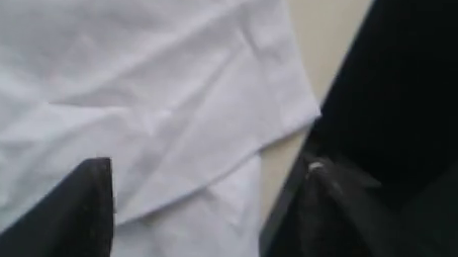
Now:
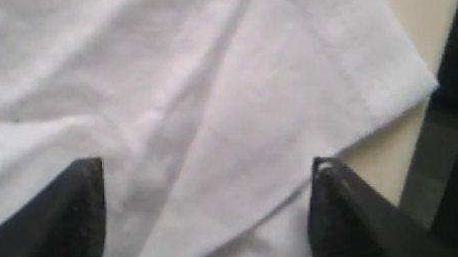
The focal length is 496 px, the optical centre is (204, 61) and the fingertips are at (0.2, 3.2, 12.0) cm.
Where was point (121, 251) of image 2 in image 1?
[125, 193]
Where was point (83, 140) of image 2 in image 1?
[119, 122]
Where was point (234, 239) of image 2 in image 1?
[194, 191]
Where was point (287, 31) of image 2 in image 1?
[252, 75]
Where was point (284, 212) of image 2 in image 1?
[227, 178]
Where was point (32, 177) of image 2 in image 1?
[82, 142]
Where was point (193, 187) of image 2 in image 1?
[178, 158]
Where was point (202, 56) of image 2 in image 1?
[202, 82]
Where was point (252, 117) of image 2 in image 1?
[221, 121]
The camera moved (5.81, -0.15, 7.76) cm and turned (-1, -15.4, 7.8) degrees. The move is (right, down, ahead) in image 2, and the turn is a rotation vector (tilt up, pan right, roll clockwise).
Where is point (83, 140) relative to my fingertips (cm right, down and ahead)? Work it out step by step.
Same point in image 1: (119, 122)
Lens distortion: small
With the camera's turn undone = (119, 122) rotated by (1, 15.4, -7.8) degrees = (261, 115)
Shift in x = 261 - 83 = 178 px
Pixels from centre = 261 - 204 = 57 px
Depth = (focal length * move right - pixels from centre * move ahead) / shift = (496 * 5.81 - 57 * 7.76) / 178 = (2881.76 - 442.32) / 178 = 2439.44 / 178 = 13.7 cm
Right of the camera = (x - centre x) * depth / focal length = (83 - 204) * 13.7 / 496 = -3.3 cm
Down from the camera = (y - centre y) * depth / focal length = (140 - 61) * 13.7 / 496 = 2.2 cm
From the fingertips = (right, down, depth) - fingertips = (-3.3, 2.2, 13.7) - (0.2, 3.2, 12.0) = (-3.5, -1.0, 1.7) cm
Would the fingertips close on that exact spot? no
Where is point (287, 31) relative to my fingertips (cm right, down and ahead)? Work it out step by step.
Same point in image 1: (252, 75)
Lens distortion: small
With the camera's turn undone = (252, 75) rotated by (1, 15.4, -7.8) degrees = (394, 50)
Shift in x = 394 - 287 = 107 px
Pixels from centre = 394 - 204 = 190 px
Depth = (focal length * move right - pixels from centre * move ahead) / shift = (496 * 5.81 - 190 * 7.76) / 107 = (2881.76 - 1474.4) / 107 = 1407.36 / 107 = 13.2 cm
Right of the camera = (x - centre x) * depth / focal length = (287 - 204) * 13.2 / 496 = 2.2 cm
Down from the camera = (y - centre y) * depth / focal length = (31 - 61) * 13.2 / 496 = -0.8 cm
From the fingertips = (right, down, depth) - fingertips = (2.2, -0.8, 13.2) - (0.2, 3.2, 12.0) = (2.0, -4.0, 1.2) cm
Would the fingertips close on that exact spot? no
